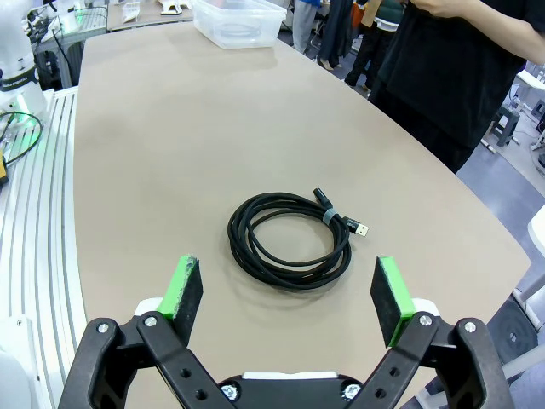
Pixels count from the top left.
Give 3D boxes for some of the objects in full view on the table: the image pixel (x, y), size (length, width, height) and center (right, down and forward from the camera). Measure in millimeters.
- coiled black USB cable: [247, 251]; [136, 134, 26]; [24, 35, 338] mm

